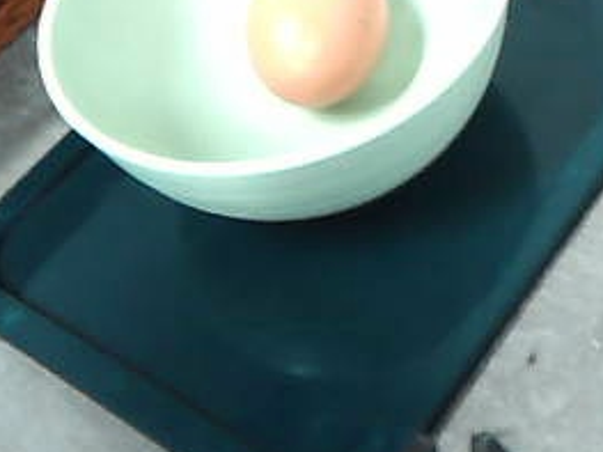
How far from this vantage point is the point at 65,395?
312 millimetres

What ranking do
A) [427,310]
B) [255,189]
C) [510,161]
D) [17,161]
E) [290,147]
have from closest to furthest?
1. [255,189]
2. [427,310]
3. [510,161]
4. [290,147]
5. [17,161]

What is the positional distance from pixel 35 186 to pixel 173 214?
0.164ft

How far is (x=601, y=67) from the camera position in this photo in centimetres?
32.0

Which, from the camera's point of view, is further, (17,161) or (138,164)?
(17,161)

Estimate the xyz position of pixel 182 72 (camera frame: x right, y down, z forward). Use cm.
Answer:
(-3.7, -4.9, 33.7)

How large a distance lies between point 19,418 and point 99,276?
0.05 meters

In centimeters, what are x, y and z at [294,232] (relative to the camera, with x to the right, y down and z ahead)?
(-0.2, 0.2, 31.8)

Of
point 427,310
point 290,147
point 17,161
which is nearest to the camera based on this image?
point 427,310

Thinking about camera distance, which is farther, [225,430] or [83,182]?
[83,182]

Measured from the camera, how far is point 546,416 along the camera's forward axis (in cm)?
26.8

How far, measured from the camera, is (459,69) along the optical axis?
0.26m

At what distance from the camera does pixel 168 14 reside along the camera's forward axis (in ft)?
1.11

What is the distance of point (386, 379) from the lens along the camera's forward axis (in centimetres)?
28.1

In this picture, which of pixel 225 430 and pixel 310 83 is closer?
pixel 225 430

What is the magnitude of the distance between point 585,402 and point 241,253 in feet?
0.37

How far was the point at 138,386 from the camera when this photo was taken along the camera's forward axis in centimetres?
29.8

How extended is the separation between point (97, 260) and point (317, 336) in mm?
79

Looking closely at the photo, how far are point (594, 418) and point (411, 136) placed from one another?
0.09m

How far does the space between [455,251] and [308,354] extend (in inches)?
2.02

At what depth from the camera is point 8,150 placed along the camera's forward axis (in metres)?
0.37

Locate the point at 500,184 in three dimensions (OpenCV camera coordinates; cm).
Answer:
(6.0, -1.2, 30.7)

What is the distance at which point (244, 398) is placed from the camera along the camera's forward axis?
291mm
